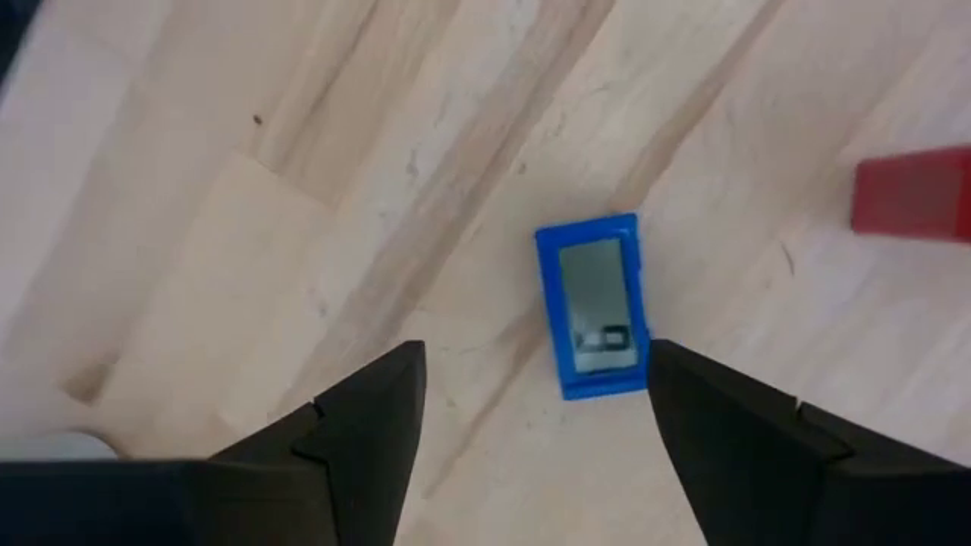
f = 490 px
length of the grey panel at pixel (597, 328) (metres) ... 0.045
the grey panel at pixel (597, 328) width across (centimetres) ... 2.0
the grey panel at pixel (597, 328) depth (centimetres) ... 17.3
